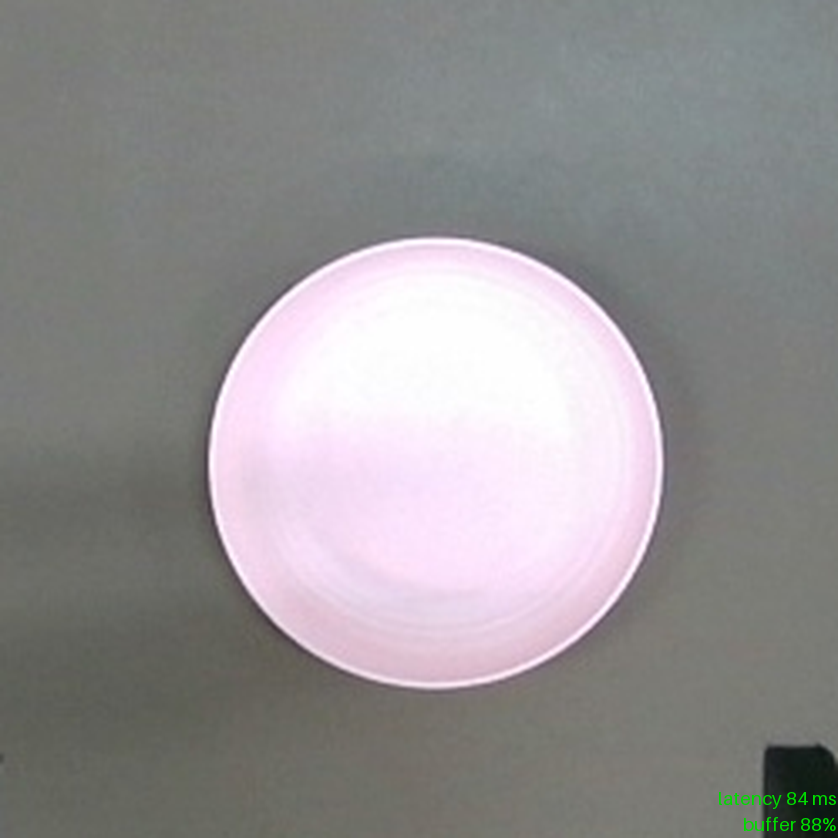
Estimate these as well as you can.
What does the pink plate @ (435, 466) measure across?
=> 19.6 cm.
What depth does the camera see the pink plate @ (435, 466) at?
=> 57.9 cm.
